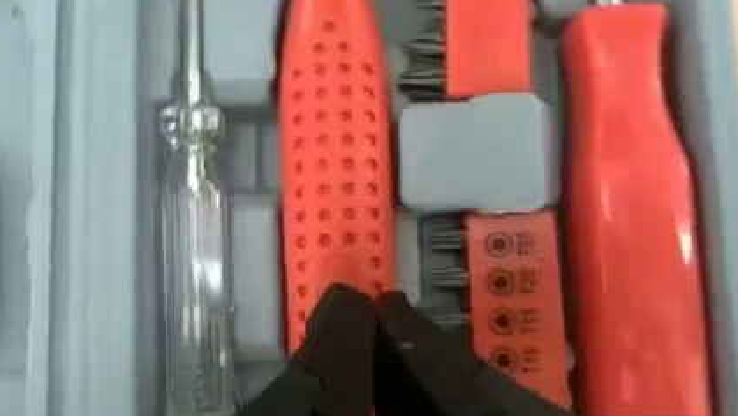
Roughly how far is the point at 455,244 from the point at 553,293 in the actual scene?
That's roughly 1.9 centimeters.
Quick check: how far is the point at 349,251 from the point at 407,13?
Roughly 5.1 centimeters.
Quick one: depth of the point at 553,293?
I'd say 10.4 centimeters.
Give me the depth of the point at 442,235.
That's 10.9 centimeters.
